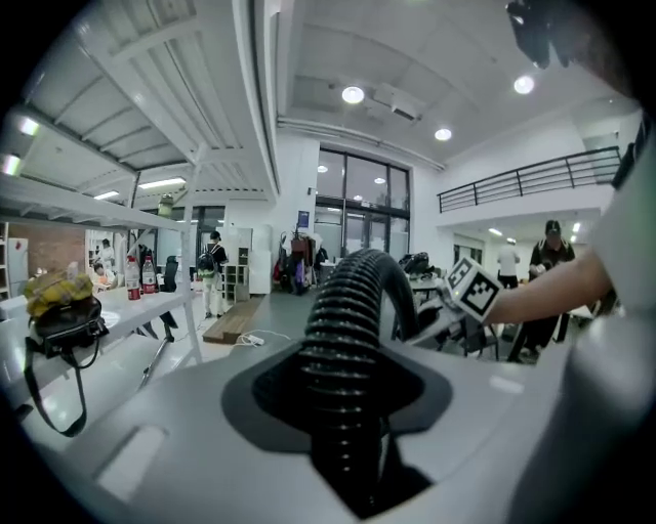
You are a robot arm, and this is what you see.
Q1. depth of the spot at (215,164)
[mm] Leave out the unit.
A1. 2207

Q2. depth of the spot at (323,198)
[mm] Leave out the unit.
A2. 4404

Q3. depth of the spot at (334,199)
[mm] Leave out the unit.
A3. 4488

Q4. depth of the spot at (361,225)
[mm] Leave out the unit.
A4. 4809

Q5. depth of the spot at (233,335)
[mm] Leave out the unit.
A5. 1749

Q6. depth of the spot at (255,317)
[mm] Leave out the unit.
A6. 2103

